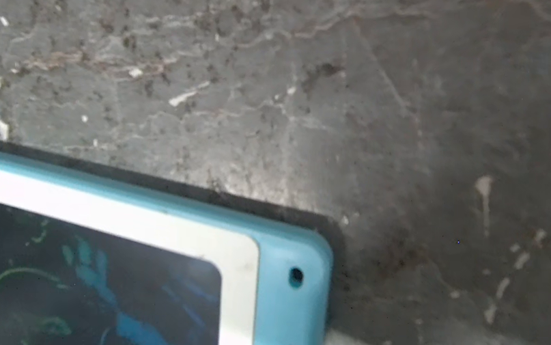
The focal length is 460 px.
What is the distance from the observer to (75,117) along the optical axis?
115 millimetres

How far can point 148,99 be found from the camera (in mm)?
107

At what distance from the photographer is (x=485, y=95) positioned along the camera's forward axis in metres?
0.082

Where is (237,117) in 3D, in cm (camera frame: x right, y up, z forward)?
(-0.8, 1.2, 10.1)

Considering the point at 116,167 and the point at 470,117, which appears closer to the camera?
the point at 470,117

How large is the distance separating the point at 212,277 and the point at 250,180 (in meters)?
0.024

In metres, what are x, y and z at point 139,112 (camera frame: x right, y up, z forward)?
(-0.031, 0.014, 0.109)

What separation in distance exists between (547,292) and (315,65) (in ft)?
0.207

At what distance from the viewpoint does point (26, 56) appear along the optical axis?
114mm

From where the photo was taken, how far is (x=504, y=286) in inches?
3.70

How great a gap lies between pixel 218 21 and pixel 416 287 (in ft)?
0.223

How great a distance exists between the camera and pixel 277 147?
0.329ft

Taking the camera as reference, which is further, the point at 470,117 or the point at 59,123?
the point at 59,123

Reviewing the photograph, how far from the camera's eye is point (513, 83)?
3.15 inches

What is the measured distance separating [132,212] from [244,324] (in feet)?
0.119

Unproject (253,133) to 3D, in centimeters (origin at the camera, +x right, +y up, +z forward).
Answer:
(-0.4, 0.8, 10.1)

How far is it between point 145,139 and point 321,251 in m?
0.048

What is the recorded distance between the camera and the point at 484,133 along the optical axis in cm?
8.5

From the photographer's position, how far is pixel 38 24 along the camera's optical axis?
0.110m

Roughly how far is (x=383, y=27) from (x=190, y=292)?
2.90 inches

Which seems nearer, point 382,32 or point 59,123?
point 382,32
